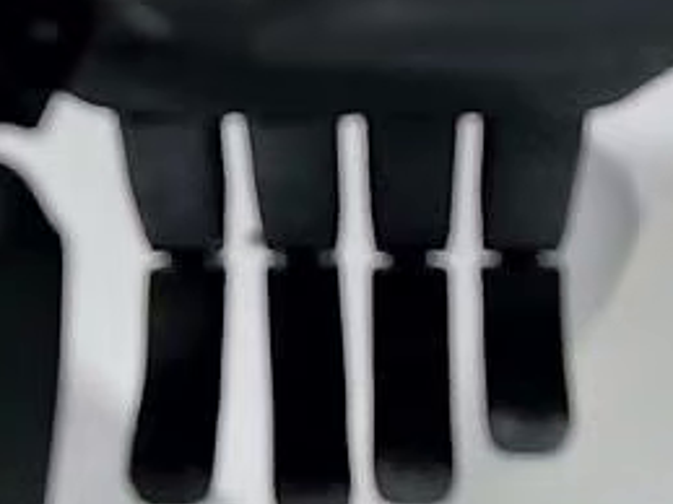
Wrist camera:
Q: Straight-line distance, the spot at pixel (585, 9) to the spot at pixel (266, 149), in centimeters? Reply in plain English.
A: It comes to 5.1 centimeters.
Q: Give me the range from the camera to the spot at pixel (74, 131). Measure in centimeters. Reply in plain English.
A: Looks like 53.6 centimeters.
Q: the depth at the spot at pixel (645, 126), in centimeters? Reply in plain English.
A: The camera is 47.9 centimeters from the spot at pixel (645, 126).
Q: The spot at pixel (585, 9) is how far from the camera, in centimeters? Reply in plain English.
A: 6.3 centimeters or so.
